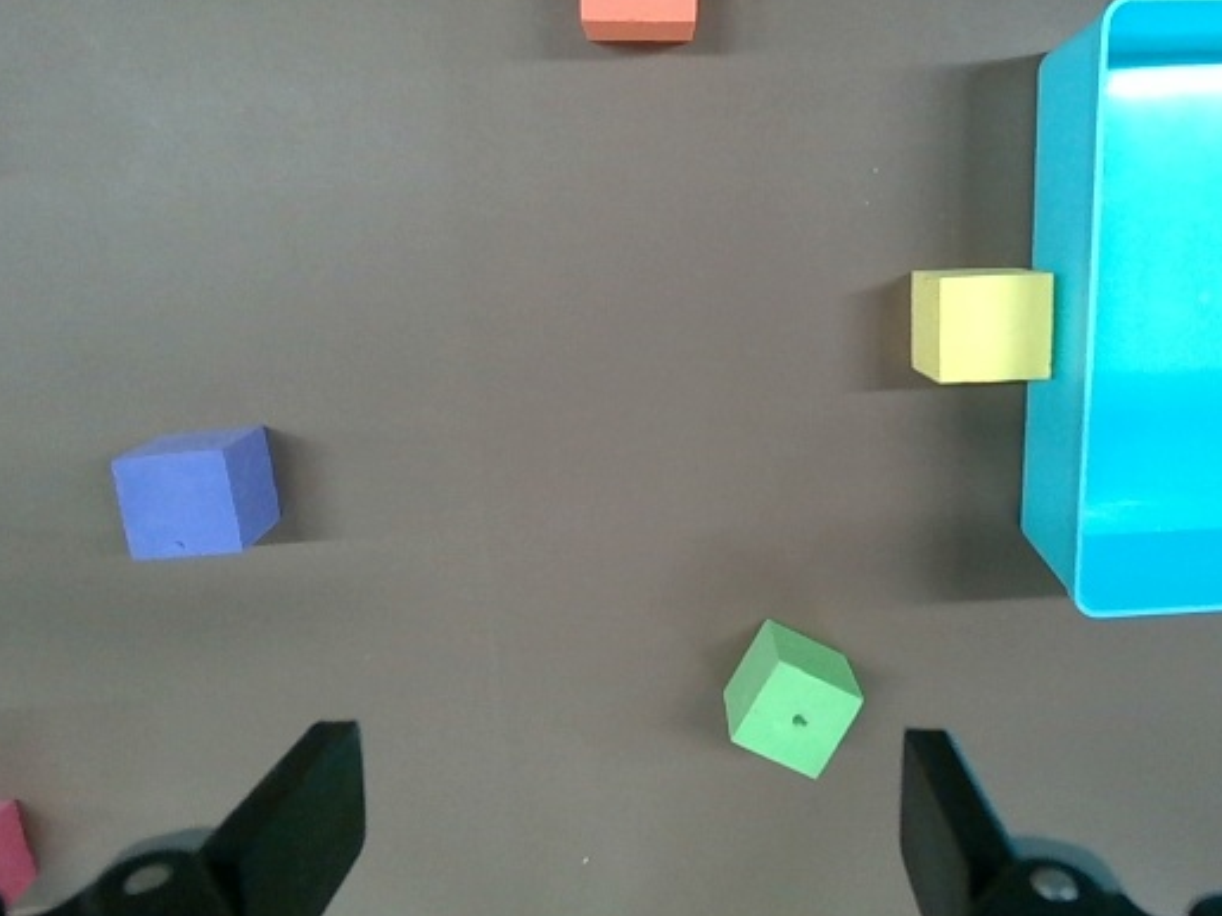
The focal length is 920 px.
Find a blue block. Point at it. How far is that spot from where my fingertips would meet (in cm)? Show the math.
Where the fingertips would meet: pixel (640, 748), depth ~ 16.4 cm
Blue block: pixel (198, 494), depth ~ 50.5 cm
Forward = object depth - fingertip depth = 50.5 - 16.4 = 34.1 cm
Right of the fingertips ~ -26.7 cm
Down from the fingertips ~ -1.5 cm
Straight-line distance = sqrt(forward**2 + right**2 + down**2) = sqrt(34.1**2 + (-26.7)**2 + (-1.5)**2) = 43.3 cm
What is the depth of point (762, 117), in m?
0.537
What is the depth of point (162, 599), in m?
0.577
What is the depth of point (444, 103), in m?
0.526
